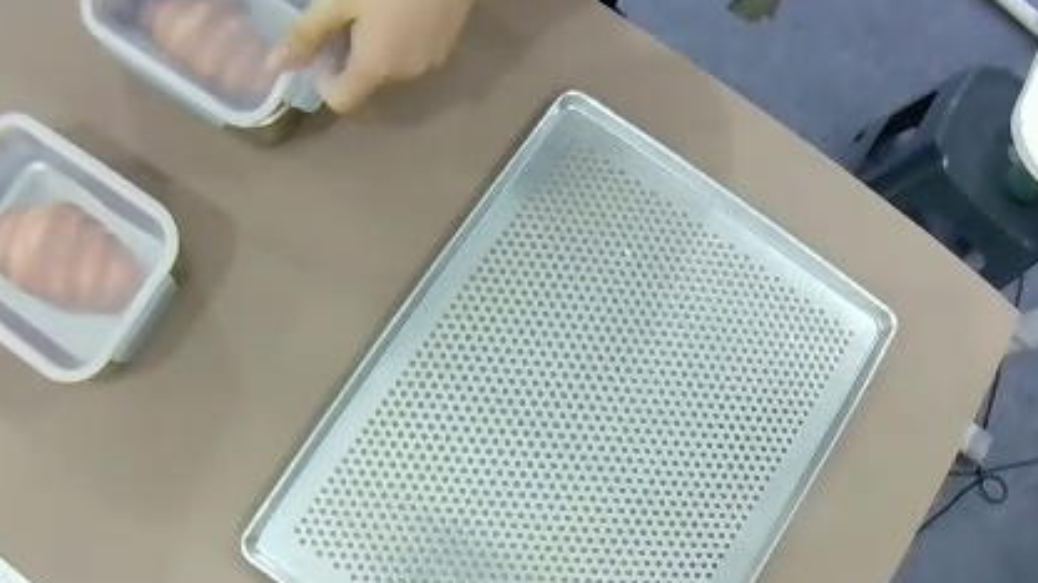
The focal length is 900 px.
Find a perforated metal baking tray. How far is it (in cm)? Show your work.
Position in the image: (543, 492)
Edge pixels: (397, 315), (762, 562)
Size in pixels = √((762 - 397)² + (562 - 315)²) = 441 px
True size ≈ 30.7 cm
Depth = focal length × true size / size in pixels = 900 × 30.7 / 441 = 62.7 cm
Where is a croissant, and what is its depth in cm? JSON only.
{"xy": [51, 250], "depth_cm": 54.8}
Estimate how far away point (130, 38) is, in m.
0.569
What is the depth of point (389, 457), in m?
0.598
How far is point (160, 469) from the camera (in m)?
0.580
